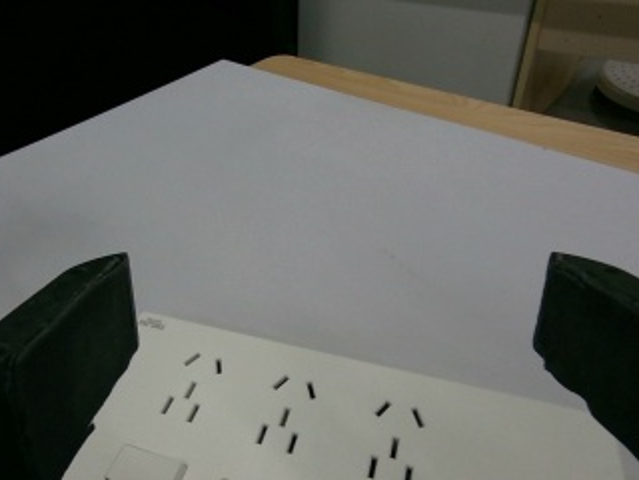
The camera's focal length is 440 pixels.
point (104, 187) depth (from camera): 14.0 in
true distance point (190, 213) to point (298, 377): 7.0 in
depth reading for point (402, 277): 10.3 in
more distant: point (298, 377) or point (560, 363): point (298, 377)
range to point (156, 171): 14.6 in
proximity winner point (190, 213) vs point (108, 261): point (108, 261)
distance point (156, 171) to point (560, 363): 13.9 in
